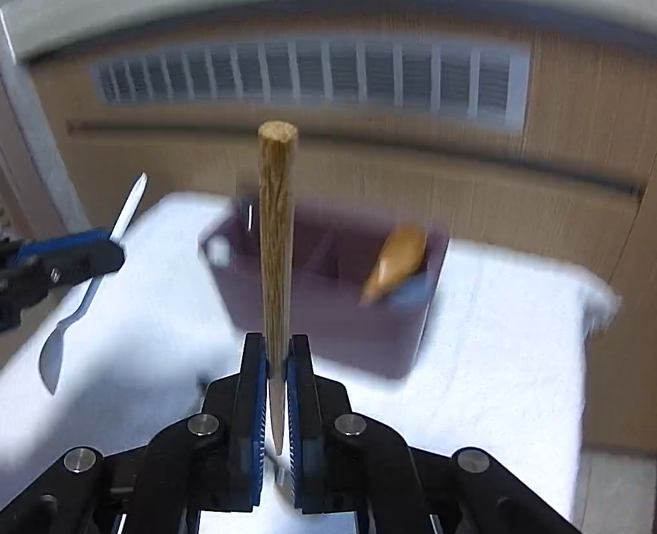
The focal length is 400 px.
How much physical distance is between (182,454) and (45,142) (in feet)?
2.618

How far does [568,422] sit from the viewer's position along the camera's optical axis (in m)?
0.275

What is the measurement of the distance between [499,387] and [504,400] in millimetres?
13

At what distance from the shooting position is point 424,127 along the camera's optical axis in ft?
1.250

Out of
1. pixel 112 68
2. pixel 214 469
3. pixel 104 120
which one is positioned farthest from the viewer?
pixel 104 120

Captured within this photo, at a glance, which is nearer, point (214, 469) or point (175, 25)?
point (214, 469)

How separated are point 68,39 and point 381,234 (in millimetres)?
532

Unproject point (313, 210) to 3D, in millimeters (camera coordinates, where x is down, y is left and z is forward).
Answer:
(-48, 12, 334)

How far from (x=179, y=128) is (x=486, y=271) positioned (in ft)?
1.427

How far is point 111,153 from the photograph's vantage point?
0.589m

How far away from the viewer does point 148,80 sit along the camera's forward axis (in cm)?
46.1

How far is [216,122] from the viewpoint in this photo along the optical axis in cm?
47.1

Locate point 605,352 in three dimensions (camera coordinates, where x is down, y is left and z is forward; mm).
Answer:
(125, -396, 458)

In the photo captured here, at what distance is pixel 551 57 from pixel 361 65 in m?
0.187

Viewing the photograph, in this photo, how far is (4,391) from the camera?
0.312 m

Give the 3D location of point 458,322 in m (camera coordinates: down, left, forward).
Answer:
(0.053, -0.124, 0.366)

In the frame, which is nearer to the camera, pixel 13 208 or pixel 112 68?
pixel 112 68

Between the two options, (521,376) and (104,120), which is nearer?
(521,376)

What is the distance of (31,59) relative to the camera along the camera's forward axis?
50.5cm

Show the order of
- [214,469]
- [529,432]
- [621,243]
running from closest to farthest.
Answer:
[214,469] < [529,432] < [621,243]

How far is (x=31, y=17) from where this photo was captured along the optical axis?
0.475 m

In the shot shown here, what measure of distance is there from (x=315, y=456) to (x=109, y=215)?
2.588 feet

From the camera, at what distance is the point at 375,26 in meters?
0.327
